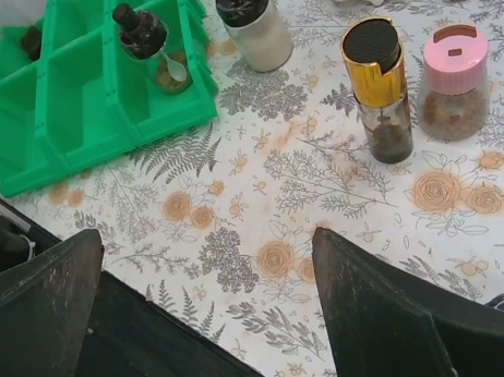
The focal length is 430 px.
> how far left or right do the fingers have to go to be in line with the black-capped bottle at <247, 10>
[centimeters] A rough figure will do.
Right 4 cm.
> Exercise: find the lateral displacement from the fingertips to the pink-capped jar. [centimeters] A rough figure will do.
Right 21 cm.
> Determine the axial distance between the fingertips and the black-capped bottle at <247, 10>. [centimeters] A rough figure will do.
36 cm.
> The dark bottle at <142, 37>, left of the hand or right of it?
Left.
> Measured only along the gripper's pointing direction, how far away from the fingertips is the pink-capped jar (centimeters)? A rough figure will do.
21 cm.
